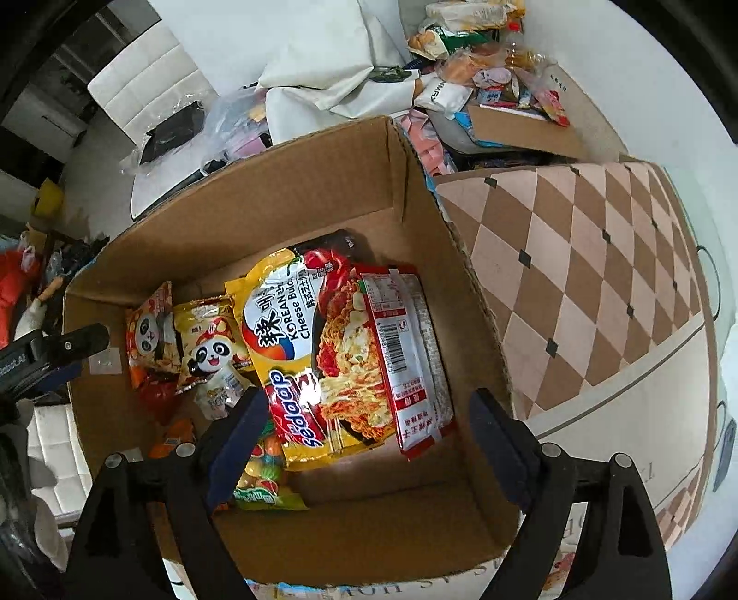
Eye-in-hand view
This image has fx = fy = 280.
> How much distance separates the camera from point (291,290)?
22.0 centimeters from the camera.
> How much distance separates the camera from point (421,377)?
20.8 centimeters from the camera.
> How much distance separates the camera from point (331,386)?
20.2 centimeters from the camera.
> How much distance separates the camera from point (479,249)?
25.1 centimeters from the camera.
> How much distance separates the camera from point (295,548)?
15.4 centimeters from the camera.
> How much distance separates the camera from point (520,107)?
57.8 centimeters from the camera.
